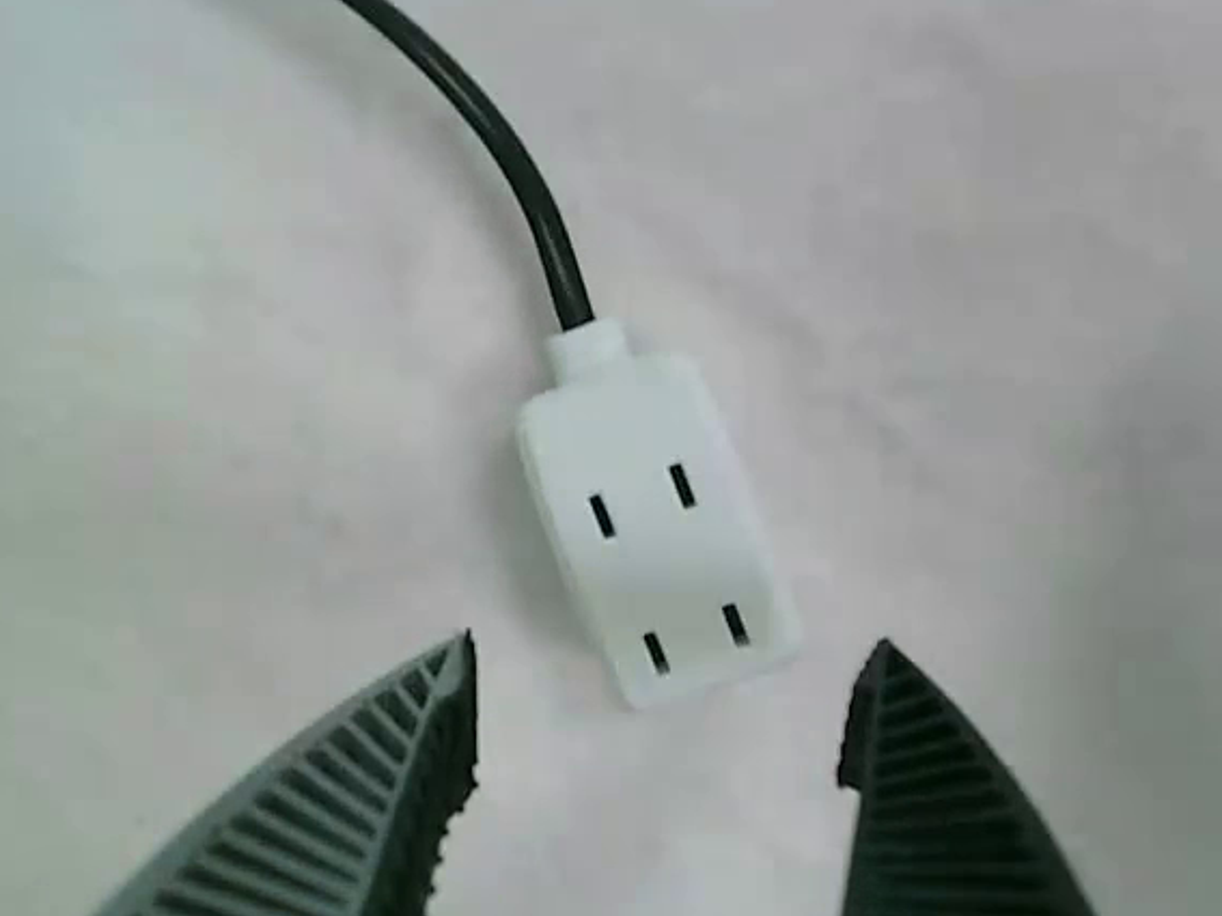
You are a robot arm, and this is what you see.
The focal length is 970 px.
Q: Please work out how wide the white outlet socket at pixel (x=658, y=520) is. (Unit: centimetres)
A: Something like 2.8cm.
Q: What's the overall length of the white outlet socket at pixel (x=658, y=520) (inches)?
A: Roughly 2.2in.
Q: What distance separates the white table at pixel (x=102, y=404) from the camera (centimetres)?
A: Its depth is about 16.0cm.
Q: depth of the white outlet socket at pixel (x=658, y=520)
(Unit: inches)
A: 5.4in from the camera.
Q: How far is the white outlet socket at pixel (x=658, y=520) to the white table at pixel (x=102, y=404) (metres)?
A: ~0.093m
